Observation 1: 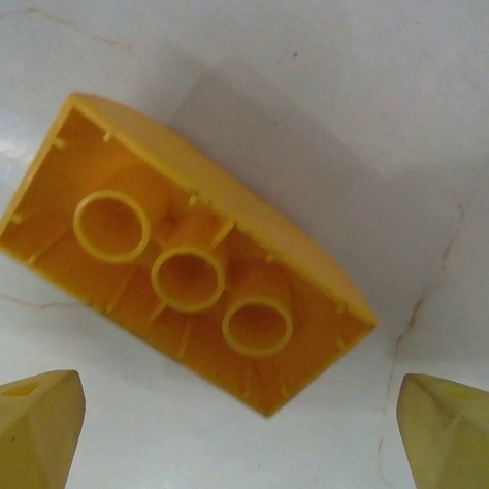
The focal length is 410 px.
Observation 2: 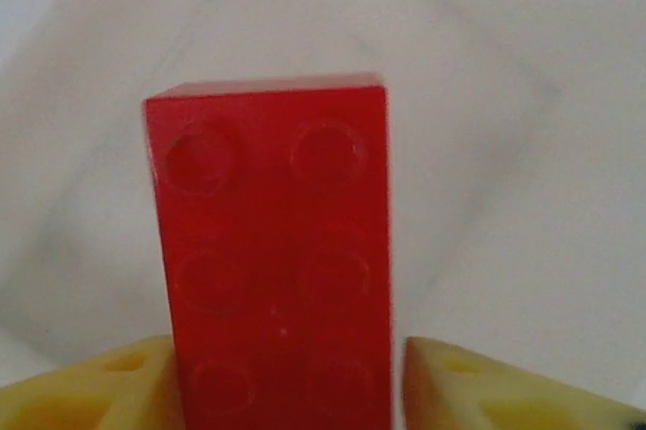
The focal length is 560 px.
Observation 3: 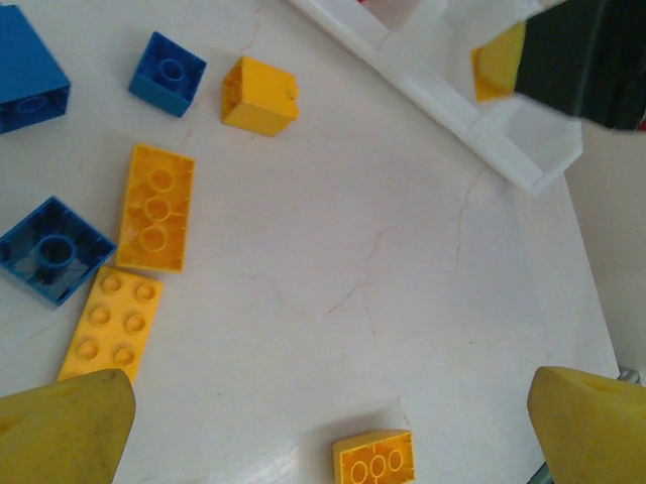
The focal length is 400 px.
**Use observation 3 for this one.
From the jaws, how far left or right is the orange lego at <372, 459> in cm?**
2.9 cm right

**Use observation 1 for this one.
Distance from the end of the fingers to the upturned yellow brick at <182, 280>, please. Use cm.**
3.5 cm

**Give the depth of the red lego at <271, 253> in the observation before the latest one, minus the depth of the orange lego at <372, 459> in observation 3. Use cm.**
-17.2 cm

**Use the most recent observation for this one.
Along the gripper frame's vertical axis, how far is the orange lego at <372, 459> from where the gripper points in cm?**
16.2 cm down

